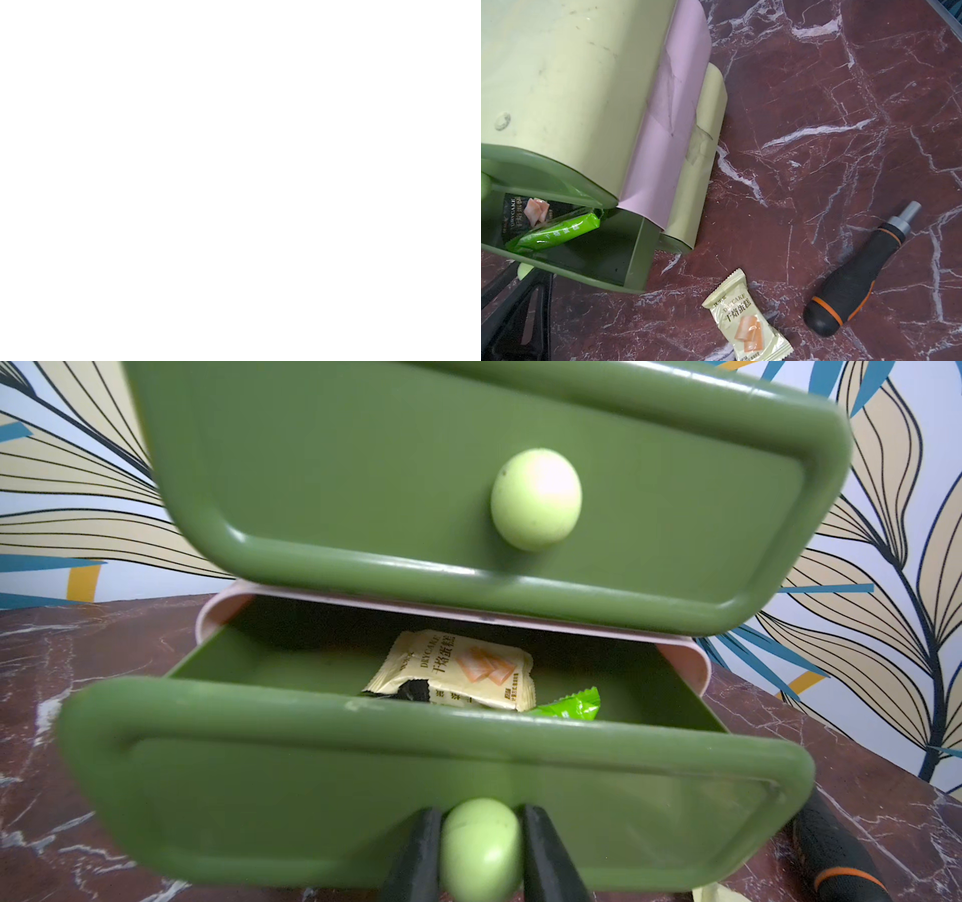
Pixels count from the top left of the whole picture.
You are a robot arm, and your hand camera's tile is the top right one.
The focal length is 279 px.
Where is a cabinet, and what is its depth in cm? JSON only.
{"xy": [512, 62], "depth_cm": 14.3}
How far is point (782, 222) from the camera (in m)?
0.315
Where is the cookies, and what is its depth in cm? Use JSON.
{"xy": [748, 327], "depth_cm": 27.5}
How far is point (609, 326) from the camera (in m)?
0.331
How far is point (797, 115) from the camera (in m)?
0.351
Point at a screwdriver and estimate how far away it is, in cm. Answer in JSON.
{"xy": [847, 285], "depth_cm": 24.9}
